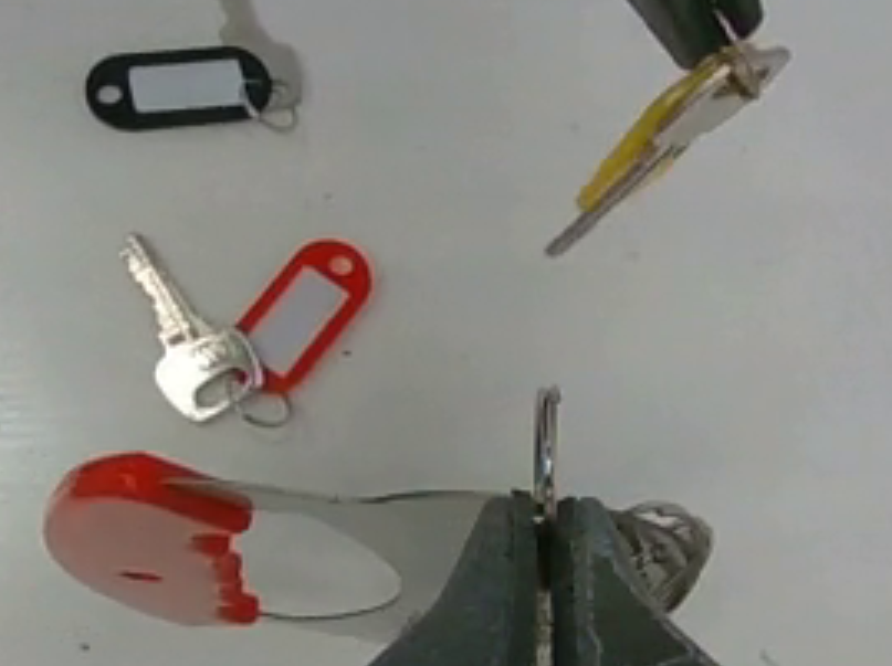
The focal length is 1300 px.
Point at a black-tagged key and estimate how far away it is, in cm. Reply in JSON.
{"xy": [190, 84], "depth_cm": 34.7}
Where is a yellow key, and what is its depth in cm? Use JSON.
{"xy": [644, 134], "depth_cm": 19.7}
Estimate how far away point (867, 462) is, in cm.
38.9
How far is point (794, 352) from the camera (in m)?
0.39
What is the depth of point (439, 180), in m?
0.37
